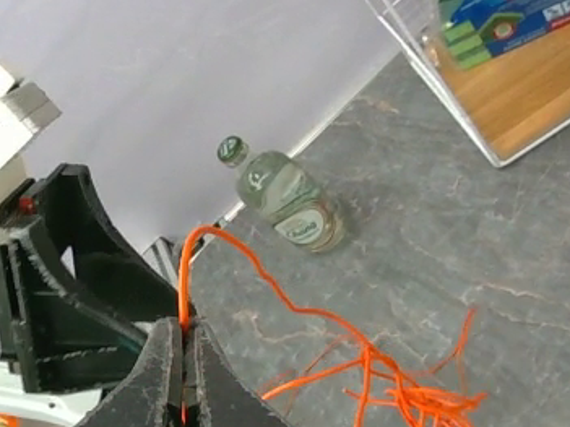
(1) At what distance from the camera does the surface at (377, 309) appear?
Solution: 616 millimetres
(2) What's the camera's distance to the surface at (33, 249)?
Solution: 297 millimetres
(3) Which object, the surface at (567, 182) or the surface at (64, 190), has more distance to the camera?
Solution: the surface at (567, 182)
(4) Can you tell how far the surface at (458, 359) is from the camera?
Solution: 545 millimetres
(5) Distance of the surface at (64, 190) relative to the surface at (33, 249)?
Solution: 79 millimetres
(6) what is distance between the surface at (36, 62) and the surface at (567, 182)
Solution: 540 millimetres
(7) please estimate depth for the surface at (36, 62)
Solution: 682 millimetres
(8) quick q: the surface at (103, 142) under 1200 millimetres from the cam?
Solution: yes
